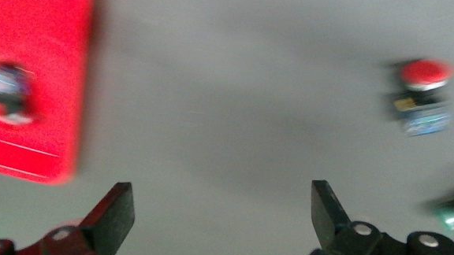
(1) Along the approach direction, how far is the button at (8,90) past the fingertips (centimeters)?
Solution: 17.3 cm
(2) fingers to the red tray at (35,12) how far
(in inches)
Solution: 11.5 in
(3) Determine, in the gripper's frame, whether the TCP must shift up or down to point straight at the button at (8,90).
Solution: up
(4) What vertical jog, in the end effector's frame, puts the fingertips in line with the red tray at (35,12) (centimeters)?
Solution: 12.6 cm up
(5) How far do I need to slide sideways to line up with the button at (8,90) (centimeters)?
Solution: 24.9 cm to the left
